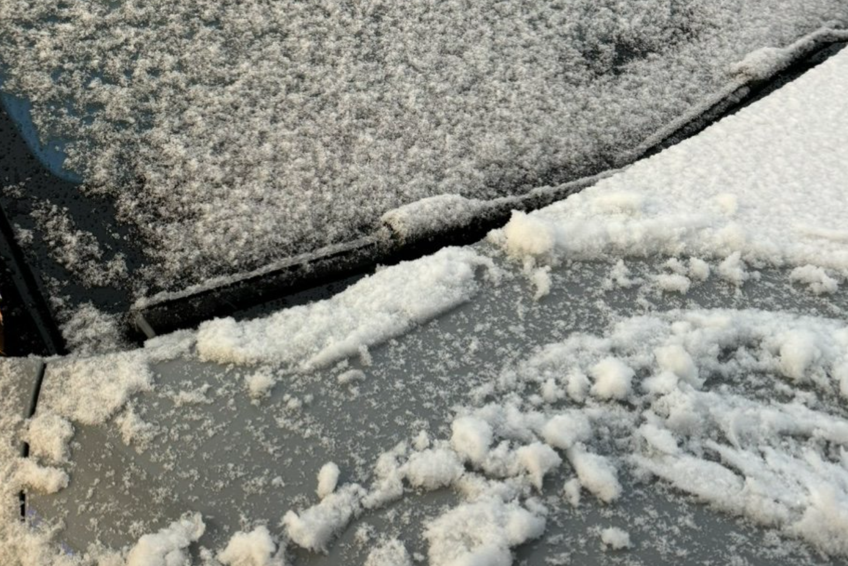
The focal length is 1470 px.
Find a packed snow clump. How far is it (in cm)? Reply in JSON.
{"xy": [349, 313], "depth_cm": 140.8}
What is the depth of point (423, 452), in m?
1.338
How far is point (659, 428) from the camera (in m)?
1.348
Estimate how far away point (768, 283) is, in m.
1.433
